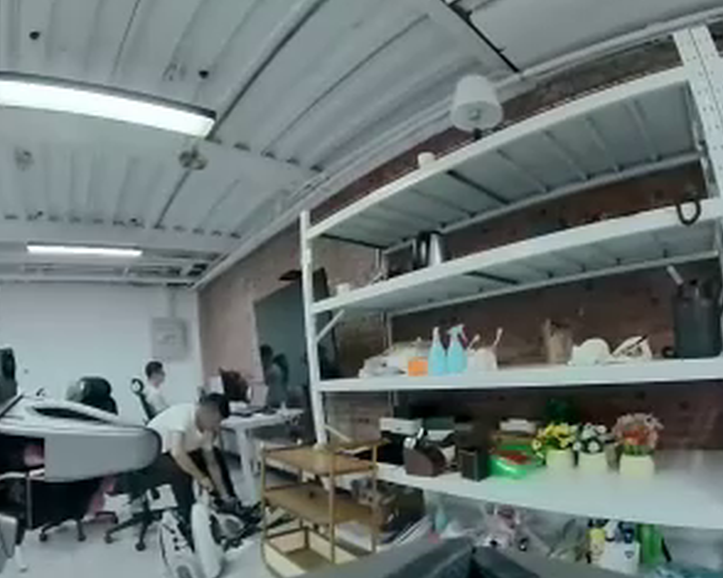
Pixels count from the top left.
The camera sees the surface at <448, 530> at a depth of 58.3 in.
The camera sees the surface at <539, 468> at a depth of 48.1 in.
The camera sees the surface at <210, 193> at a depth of 153.3 in.
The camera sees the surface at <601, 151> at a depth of 50.0 in.
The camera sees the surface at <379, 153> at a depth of 105.5 in.
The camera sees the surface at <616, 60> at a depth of 58.8 in.
